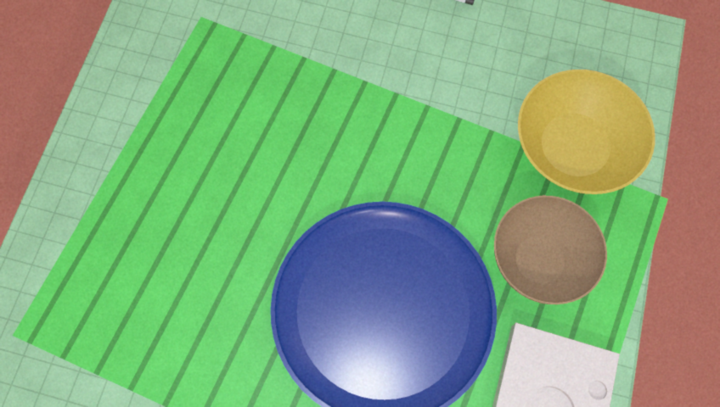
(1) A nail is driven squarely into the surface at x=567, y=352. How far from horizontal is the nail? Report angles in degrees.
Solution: 90
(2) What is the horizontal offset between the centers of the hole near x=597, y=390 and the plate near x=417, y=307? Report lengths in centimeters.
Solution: 24
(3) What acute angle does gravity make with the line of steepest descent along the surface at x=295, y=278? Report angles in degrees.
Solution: 67
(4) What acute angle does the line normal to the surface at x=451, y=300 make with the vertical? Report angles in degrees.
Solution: 0
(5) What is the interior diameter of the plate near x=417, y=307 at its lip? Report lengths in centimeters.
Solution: 24
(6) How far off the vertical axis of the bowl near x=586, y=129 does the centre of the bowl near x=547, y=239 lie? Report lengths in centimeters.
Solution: 15
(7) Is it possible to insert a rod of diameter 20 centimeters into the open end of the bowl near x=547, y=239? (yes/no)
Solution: No.
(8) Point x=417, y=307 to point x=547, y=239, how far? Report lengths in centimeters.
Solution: 17
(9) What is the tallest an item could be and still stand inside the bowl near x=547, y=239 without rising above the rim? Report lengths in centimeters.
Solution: 5
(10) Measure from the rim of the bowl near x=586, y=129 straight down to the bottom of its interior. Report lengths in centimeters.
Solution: 4
